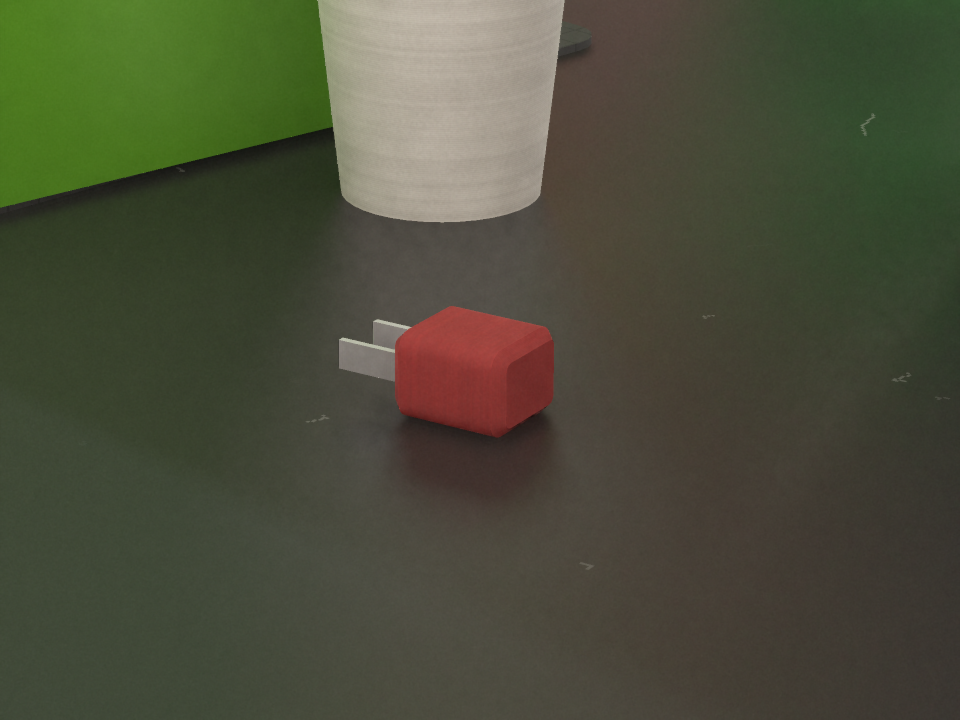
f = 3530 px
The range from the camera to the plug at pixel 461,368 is 70.5 cm.
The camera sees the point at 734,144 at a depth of 88.9 cm.
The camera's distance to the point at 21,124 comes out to 83.1 cm.
